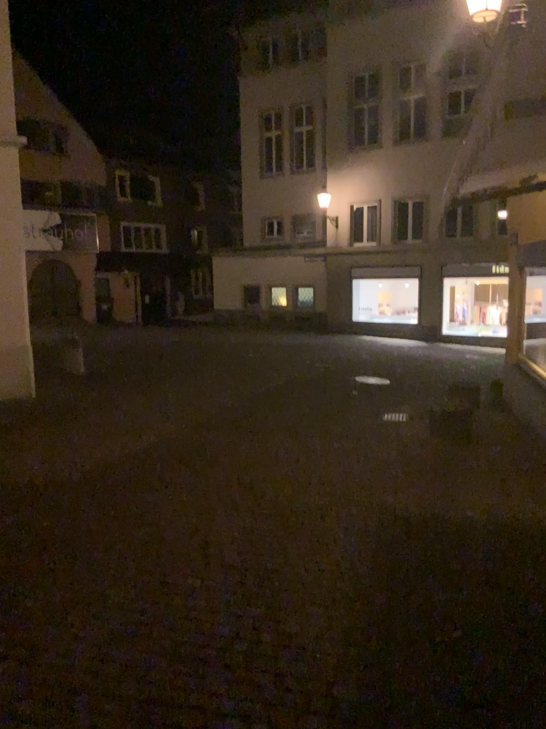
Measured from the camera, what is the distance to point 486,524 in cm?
436

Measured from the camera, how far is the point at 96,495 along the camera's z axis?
183 inches

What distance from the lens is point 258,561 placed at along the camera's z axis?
12.1 feet

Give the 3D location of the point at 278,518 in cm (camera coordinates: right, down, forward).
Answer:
(5, 116, 437)

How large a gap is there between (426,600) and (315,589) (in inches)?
23.7

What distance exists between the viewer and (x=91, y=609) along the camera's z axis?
9.73ft

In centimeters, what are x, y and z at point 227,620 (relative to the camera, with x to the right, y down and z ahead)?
(-22, 129, 296)

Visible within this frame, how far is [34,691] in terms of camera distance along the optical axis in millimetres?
2342

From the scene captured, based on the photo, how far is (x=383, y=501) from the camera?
15.6 feet

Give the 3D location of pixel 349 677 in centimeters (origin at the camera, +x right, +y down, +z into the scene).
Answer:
(33, 136, 257)

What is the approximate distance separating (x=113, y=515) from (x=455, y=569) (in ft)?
7.56

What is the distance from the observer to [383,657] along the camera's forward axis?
2.73m

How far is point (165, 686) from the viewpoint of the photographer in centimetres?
243

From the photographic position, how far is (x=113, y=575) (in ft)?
11.0
